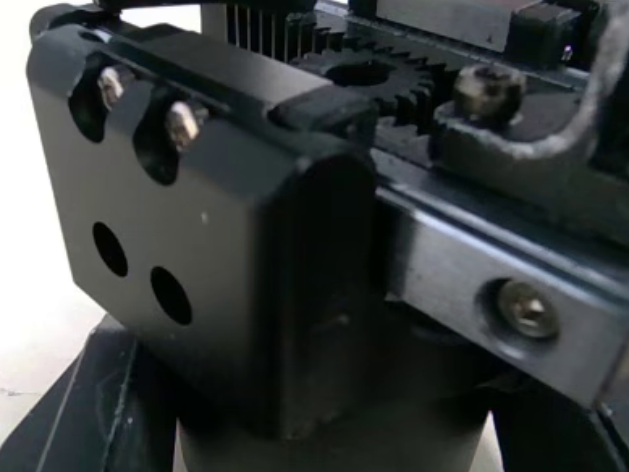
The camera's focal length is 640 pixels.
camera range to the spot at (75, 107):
62 millimetres
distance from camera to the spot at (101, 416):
62 millimetres
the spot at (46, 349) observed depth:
114 millimetres
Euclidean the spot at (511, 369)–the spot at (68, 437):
49 millimetres
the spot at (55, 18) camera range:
71 millimetres
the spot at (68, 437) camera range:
60 millimetres
